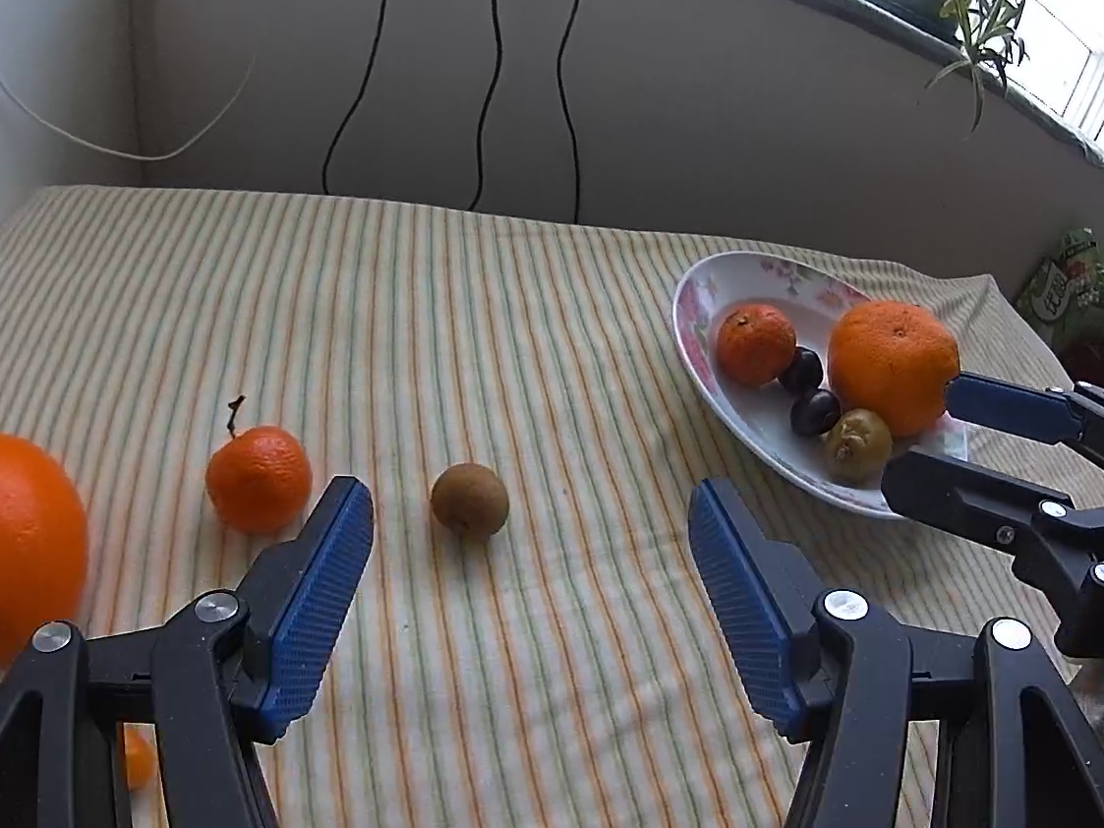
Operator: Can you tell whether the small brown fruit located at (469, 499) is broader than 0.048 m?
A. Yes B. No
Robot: B
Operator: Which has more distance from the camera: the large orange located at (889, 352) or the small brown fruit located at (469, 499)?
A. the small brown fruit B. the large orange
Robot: B
